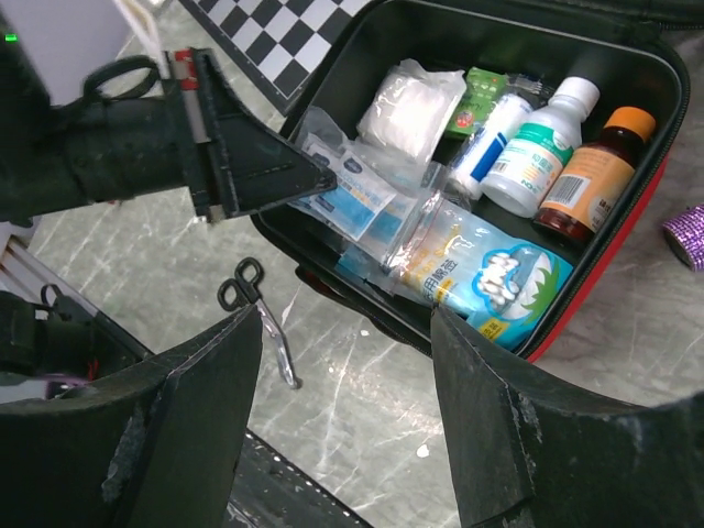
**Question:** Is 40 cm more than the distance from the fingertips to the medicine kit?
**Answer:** Yes.

